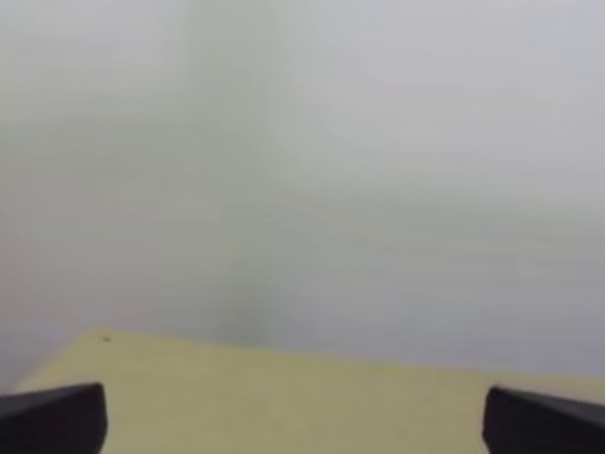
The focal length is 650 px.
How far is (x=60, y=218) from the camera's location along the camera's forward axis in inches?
25.31

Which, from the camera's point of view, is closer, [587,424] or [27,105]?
[587,424]

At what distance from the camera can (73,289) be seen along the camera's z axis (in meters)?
0.66

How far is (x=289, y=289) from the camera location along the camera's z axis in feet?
2.13

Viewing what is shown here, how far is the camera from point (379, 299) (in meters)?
0.64

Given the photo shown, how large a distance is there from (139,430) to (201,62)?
35.8 cm

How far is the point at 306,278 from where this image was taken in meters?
0.65

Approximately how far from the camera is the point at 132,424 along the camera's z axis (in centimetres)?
41.6

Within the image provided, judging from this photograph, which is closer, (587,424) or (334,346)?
(587,424)

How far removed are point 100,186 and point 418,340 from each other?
0.36m

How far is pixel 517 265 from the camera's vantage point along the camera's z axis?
24.55 inches

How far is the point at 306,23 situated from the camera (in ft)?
1.97

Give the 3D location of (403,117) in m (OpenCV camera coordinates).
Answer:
(0.097, -0.106, 0.612)

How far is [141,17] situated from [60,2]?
89 mm

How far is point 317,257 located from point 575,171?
274 millimetres

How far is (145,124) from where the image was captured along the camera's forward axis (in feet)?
2.05

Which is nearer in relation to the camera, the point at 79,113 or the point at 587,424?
the point at 587,424

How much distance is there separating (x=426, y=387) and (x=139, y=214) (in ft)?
1.08

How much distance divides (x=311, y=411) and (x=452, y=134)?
304mm

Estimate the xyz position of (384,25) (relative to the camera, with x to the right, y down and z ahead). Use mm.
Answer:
(79, -193, 596)

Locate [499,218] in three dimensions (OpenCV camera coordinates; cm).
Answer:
(19.4, -0.9, 61.9)
